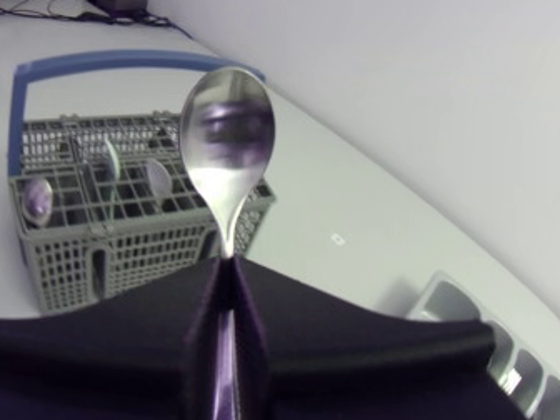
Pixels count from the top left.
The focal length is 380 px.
[request] what is distance of the spoon at pixel (225, 137) to the camera
[reply] Roughly 11.9 cm.
[request] Estimate the camera's range to pixel (539, 89).
[reply] Roughly 49.9 cm.
[request] Is pixel (342, 267) in front of the basket at pixel (114, 219), as seen from the camera?
[reply] Nope.
[request] How much distance lies between the spoon at pixel (225, 137) and the basket at pixel (114, 219), point to point?
[reply] Roughly 18.5 cm.
[request] How far does pixel (0, 5) lie from the point of view of this shot?
[reply] Roughly 75.7 cm.
[request] How far does pixel (514, 162) lie from the point of view of this shot?
[reply] Roughly 57.1 cm.
